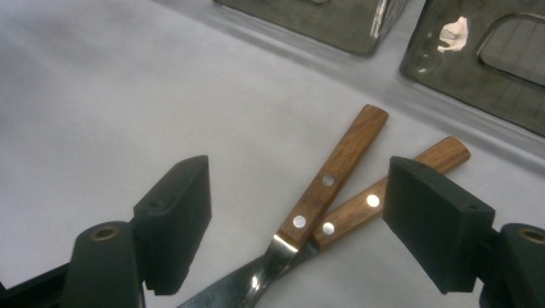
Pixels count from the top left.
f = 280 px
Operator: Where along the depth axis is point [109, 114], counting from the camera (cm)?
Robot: 19.9 cm.
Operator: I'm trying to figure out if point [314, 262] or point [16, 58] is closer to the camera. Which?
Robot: Point [314, 262].
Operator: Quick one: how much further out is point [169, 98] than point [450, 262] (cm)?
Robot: 13.0 cm.
